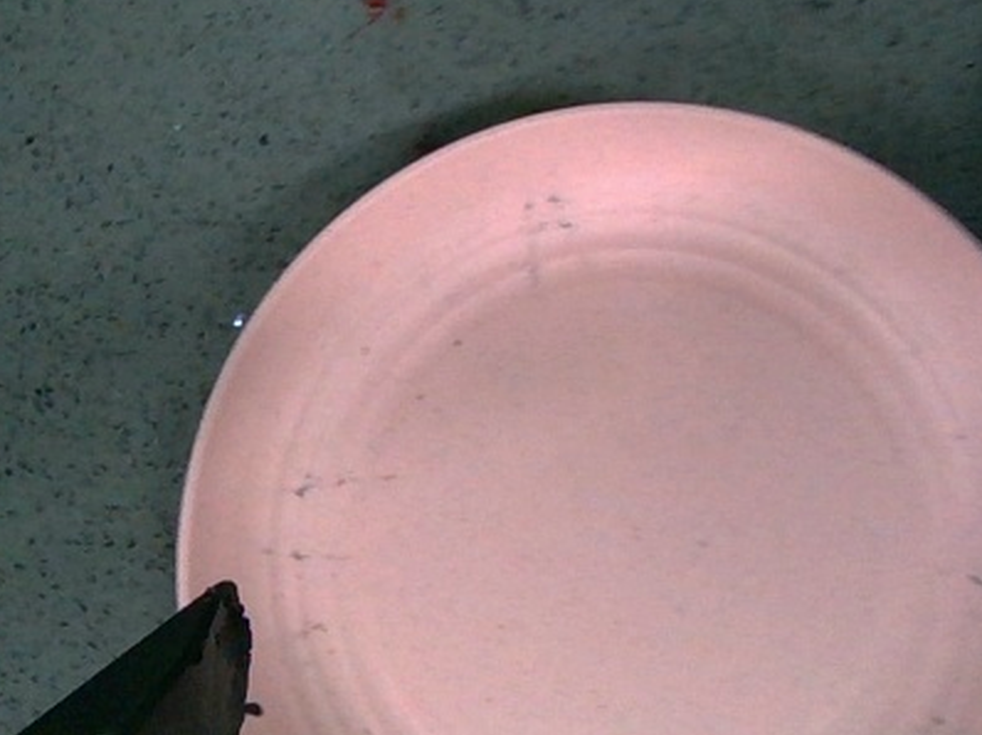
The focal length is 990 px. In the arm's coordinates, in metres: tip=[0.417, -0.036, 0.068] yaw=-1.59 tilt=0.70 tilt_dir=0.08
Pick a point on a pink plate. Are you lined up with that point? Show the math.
Pink plate: pixel (647, 492)
Going straight down, the gripper lands at: (628, 602)
Offset right in the picture ≈ 0.004 m
Offset up in the picture ≈ 0.029 m
Picture right, in the arm's axes = (cos(yaw), sin(yaw)) = (cos(-1.59), sin(-1.59)) = (-0.019, -1.000)
Picture up, in the arm's axes = (-sin(yaw), cos(yaw)) = (1.000, -0.019)
Move = offset right * picture right + offset up * picture up = 0.004 * (-0.019, -1.000) + 0.029 * (1.000, -0.019) = (0.029, -0.005) m
Target = tip + move = (0.417, -0.036) + (0.029, -0.005) = (0.446, -0.041) m
Distance to move = sqrt(0.029^2 + (-0.005)^2) = 0.029 m
Lined up (within 0.02 m)? 0.029 >= 0.02, so no
